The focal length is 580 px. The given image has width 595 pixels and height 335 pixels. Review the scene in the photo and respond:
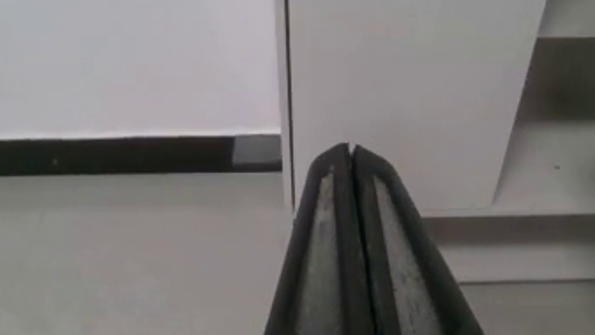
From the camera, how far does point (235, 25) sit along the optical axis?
2.582 ft

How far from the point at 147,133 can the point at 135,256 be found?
0.198 meters

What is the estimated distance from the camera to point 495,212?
666 millimetres

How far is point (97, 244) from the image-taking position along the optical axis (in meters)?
0.807

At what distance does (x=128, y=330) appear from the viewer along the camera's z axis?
70.6cm

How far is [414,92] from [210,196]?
41.4 cm

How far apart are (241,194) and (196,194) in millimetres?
67

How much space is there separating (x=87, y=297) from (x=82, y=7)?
380 millimetres

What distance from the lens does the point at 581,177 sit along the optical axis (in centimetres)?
70.3

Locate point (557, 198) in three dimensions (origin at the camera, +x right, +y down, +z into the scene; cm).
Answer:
(30.7, 3.7, 67.9)

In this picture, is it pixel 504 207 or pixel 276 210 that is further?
pixel 276 210

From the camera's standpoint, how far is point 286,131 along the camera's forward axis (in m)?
0.584

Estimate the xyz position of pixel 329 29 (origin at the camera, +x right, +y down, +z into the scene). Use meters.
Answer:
(0.027, -0.124, 0.521)

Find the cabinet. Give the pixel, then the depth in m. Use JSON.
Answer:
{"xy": [428, 25], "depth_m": 0.522}

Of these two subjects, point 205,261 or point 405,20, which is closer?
point 405,20

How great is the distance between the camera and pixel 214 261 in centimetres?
78.5

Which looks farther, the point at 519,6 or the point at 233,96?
the point at 233,96

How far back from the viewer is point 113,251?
0.799 metres
